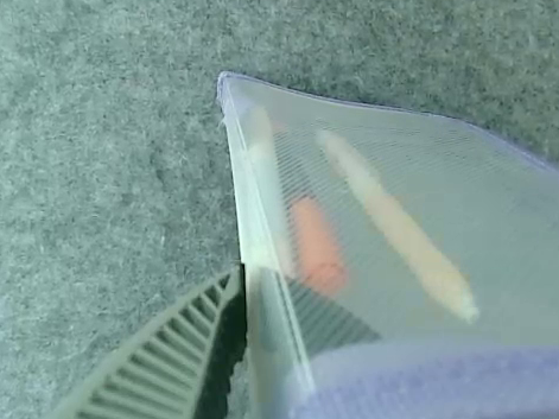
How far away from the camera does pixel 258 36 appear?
267mm

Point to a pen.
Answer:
(400, 228)

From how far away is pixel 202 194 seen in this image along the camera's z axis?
26.3 cm

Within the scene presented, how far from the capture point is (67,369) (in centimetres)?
25.3

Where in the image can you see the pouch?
(482, 253)

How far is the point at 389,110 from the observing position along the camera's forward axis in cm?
27.1

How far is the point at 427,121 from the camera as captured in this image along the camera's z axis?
0.269 m

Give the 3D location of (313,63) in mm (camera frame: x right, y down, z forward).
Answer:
(18, -75, 272)

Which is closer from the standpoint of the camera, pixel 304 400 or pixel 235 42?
pixel 304 400

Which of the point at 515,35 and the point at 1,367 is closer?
the point at 1,367

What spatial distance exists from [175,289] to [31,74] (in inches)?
4.74

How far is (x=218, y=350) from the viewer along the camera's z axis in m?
0.108

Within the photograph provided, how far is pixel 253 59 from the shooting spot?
10.50 inches

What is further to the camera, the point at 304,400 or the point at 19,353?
the point at 19,353

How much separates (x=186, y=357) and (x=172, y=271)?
165mm

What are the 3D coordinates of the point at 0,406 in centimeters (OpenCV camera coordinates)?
(-12.6, 8.9, 24.9)

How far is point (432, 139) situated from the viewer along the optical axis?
0.251m
